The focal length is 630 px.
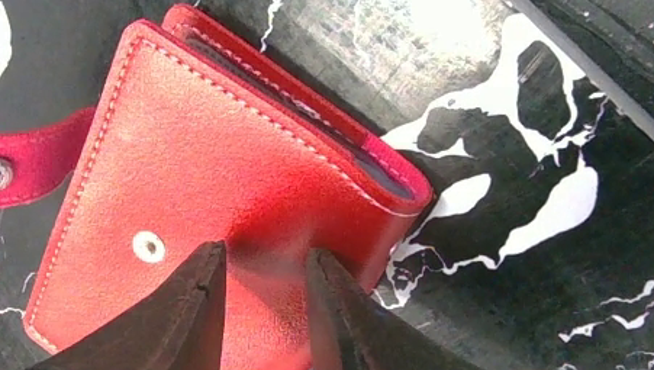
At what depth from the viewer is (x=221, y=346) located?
0.470ft

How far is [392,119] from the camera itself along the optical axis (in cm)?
14.0

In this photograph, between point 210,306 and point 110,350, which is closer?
point 110,350

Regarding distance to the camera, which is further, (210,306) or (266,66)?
(266,66)

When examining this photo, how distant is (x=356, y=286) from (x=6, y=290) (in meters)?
0.17

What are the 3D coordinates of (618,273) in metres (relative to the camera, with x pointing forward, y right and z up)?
(0.129, 0.057, -0.018)

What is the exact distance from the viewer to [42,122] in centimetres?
19.0

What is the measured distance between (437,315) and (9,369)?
183 mm

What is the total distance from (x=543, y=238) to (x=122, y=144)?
0.312ft

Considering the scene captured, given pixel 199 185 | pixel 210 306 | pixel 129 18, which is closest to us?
pixel 210 306

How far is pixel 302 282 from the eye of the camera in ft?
0.47

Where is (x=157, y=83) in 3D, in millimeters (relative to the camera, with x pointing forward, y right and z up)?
(135, -37, 22)

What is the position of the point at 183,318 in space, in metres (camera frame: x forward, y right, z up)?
(0.096, -0.022, -0.021)

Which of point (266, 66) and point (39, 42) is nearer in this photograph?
point (266, 66)

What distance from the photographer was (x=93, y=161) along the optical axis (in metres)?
0.15

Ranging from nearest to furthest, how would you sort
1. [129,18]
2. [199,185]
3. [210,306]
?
[210,306]
[199,185]
[129,18]

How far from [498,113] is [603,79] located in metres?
0.02

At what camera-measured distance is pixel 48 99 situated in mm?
187

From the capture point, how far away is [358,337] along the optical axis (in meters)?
0.09

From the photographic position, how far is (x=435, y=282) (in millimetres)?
147

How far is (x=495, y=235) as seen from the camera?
138 millimetres

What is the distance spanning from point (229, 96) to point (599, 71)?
0.248 feet

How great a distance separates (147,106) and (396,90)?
0.06 m
